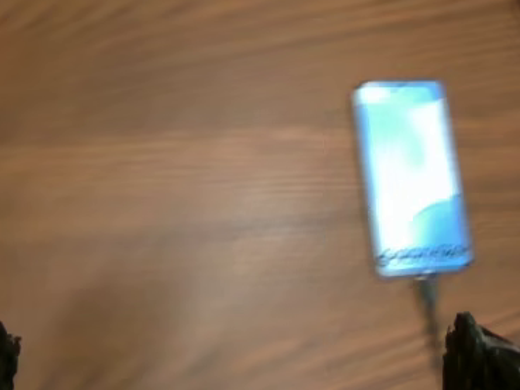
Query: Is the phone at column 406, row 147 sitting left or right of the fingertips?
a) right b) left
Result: a
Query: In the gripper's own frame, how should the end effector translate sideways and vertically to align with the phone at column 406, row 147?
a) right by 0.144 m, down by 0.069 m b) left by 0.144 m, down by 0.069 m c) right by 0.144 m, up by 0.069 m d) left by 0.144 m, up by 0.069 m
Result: a
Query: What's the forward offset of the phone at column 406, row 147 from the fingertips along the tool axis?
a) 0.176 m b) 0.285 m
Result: b
